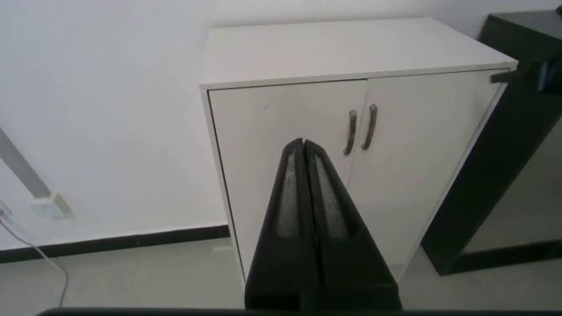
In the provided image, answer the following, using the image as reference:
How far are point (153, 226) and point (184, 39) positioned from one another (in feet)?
2.525

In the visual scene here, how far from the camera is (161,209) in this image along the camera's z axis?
1.106 meters

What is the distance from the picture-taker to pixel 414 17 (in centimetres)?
76.6

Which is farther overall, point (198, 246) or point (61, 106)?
point (198, 246)

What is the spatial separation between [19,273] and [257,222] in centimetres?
111.3

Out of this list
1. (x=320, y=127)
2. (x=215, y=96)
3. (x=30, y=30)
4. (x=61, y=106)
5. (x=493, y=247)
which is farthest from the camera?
(x=493, y=247)

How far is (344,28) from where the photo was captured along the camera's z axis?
68.1 cm

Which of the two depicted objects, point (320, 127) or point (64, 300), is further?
point (64, 300)

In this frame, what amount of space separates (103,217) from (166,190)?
0.933 ft

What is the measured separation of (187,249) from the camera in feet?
4.001

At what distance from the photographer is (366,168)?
0.653 m

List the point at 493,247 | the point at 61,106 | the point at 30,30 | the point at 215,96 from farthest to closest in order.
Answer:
the point at 493,247
the point at 61,106
the point at 30,30
the point at 215,96

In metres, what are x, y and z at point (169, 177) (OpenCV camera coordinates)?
(-0.384, 0.056, 1.008)

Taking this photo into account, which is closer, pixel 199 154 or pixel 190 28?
pixel 190 28

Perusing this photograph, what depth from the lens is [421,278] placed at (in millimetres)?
1133

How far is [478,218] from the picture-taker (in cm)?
90.0

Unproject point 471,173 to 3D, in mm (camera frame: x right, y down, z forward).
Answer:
(619, 36, 903)

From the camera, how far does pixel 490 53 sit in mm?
555

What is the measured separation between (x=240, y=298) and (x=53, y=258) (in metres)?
0.813

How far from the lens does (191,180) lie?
1031 millimetres

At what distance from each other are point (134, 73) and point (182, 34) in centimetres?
17.1

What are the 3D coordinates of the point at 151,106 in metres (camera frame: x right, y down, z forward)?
(-0.366, -0.160, 0.827)

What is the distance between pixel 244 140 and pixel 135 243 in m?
0.930
